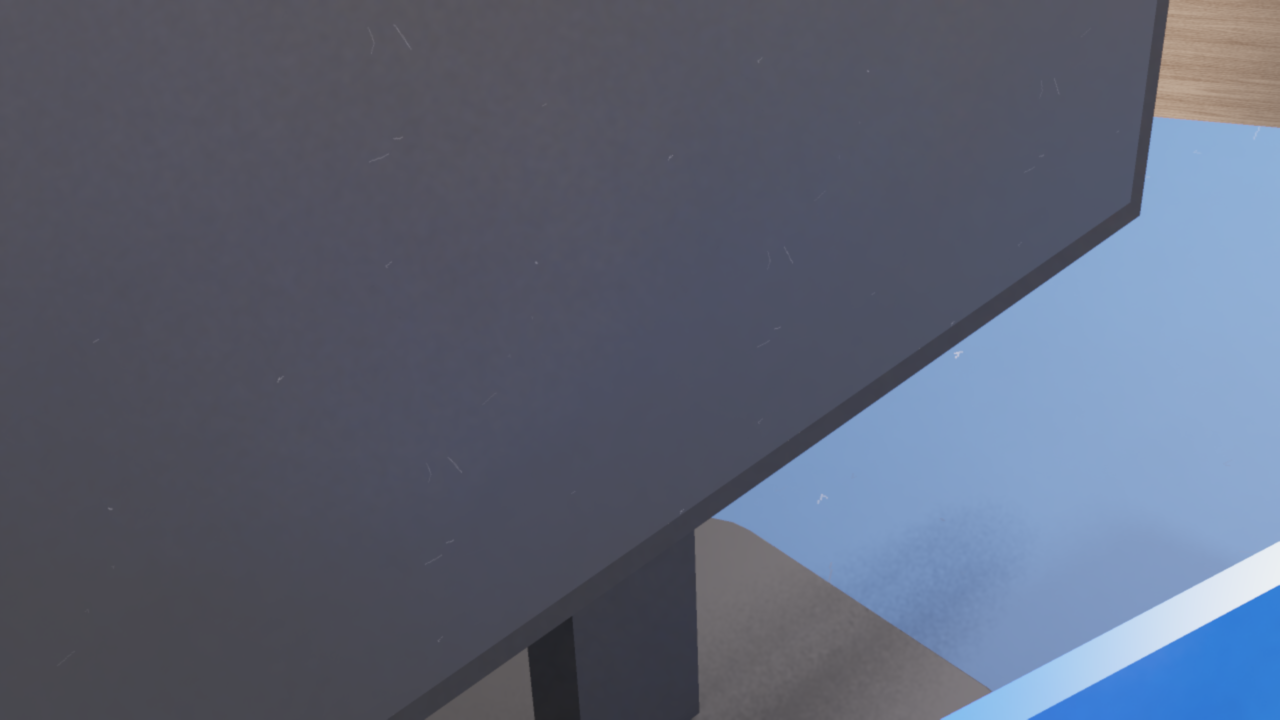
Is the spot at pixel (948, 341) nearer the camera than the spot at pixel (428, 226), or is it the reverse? the spot at pixel (428, 226)
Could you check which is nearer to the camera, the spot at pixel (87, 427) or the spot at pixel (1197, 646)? the spot at pixel (87, 427)
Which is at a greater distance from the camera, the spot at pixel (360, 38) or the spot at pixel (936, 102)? the spot at pixel (936, 102)
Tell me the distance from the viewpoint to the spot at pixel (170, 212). approximately 46.5 cm
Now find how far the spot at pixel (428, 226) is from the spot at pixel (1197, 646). approximately 27.3 cm
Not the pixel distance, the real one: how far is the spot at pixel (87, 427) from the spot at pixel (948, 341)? approximately 35.5 cm
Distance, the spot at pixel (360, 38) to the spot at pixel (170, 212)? approximately 6.0 cm
